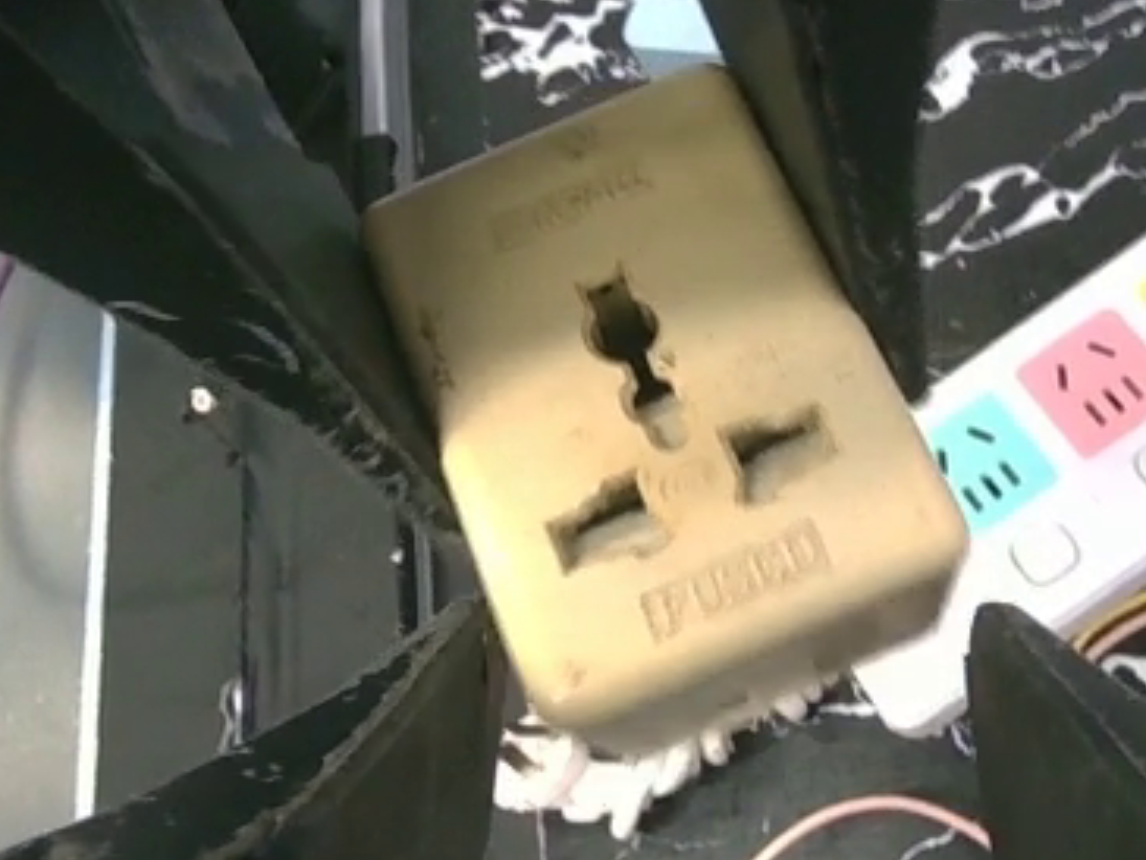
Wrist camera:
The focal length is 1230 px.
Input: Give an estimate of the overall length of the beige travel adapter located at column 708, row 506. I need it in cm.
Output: 6.7 cm
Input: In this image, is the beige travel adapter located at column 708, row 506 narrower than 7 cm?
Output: Yes
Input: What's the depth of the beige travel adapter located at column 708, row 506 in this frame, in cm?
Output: 12.1 cm
